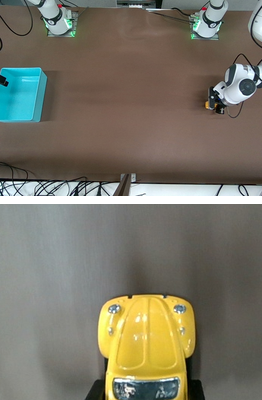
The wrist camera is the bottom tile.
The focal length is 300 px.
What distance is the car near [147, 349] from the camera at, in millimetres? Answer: 136 millimetres, roughly.
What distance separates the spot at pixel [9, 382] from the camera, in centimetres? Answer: The spot at pixel [9, 382] sits about 16.8 centimetres away.
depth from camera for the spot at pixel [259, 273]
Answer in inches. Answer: About 5.8 inches from the camera.
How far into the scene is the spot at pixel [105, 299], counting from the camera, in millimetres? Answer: Its depth is about 155 millimetres.
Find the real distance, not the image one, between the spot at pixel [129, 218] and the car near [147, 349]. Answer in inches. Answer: Around 2.6 inches, point to point.
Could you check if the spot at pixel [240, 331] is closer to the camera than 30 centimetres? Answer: Yes.
